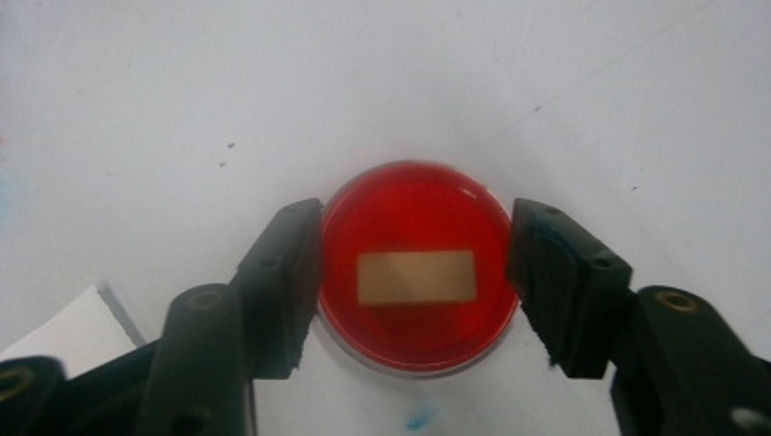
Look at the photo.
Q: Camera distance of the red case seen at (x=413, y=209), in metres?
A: I'd estimate 0.150 m.
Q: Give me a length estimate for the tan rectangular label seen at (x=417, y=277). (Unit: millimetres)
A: 36 mm, roughly.
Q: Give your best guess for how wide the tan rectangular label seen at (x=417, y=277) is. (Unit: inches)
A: 0.6 in
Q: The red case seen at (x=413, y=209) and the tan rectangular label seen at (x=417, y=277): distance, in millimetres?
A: Best guess: 37 mm.
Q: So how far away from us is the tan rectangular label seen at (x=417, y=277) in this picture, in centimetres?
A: Roughly 11.9 cm from the viewpoint.
